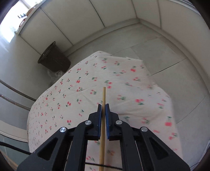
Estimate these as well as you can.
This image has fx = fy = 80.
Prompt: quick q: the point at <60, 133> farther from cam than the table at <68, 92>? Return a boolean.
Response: false

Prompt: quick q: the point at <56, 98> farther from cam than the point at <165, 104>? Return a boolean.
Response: true

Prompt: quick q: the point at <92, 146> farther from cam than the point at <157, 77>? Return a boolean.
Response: false

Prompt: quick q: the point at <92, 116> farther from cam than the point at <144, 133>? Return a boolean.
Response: true

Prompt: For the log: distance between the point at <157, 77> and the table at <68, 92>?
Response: It's about 43.2 centimetres.

